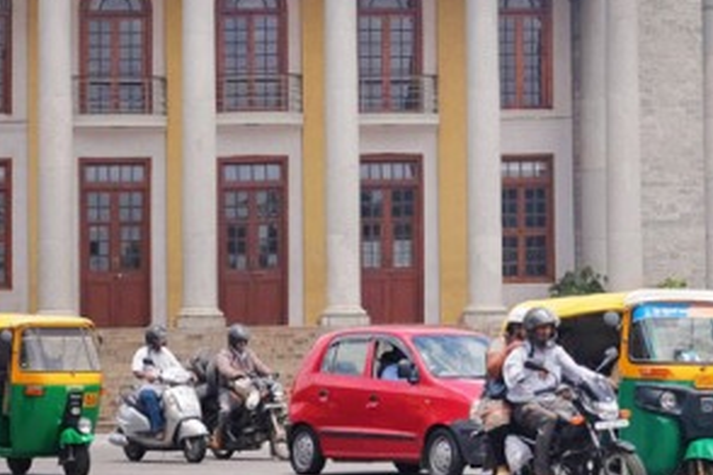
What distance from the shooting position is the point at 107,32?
1946 inches

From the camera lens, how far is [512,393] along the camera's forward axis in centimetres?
2077

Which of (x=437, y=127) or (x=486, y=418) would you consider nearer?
(x=486, y=418)

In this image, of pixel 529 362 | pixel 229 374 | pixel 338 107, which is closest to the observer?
pixel 529 362

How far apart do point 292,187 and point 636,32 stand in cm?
656

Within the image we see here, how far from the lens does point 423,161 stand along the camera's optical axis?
163 feet

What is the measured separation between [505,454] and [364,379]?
6.92 m

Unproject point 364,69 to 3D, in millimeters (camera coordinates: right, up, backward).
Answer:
(153, 2995, -49764)

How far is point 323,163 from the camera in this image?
48.6 metres

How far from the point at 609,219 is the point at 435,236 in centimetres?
358

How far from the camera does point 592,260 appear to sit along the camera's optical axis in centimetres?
4897

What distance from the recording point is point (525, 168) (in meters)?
50.0

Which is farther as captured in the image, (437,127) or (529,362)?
(437,127)

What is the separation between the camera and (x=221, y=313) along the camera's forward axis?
47.4m

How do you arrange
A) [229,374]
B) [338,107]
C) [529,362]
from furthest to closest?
[338,107], [229,374], [529,362]

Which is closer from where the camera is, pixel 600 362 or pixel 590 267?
pixel 600 362

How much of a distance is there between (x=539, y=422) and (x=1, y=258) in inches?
1162

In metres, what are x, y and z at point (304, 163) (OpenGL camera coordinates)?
(-0.91, 1.30, -49.11)

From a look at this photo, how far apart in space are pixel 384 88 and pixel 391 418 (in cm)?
2285

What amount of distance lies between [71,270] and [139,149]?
3021mm

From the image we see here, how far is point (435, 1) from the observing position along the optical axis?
49.9 meters

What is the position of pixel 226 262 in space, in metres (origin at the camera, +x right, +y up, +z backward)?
(-2.28, -0.45, -49.29)

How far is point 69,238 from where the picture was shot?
46899mm
